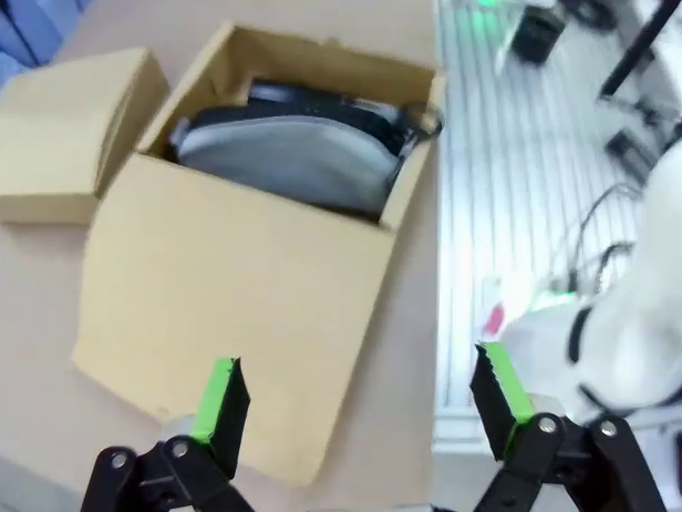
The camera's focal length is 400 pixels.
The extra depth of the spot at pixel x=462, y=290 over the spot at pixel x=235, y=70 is 96 millimeters.
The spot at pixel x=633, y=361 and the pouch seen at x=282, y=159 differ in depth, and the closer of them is the spot at pixel x=633, y=361.
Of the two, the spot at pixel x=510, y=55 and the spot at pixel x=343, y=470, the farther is the spot at pixel x=510, y=55.
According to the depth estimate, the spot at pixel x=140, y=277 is 292 millimeters from the camera.
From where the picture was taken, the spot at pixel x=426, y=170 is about 402 millimeters away.
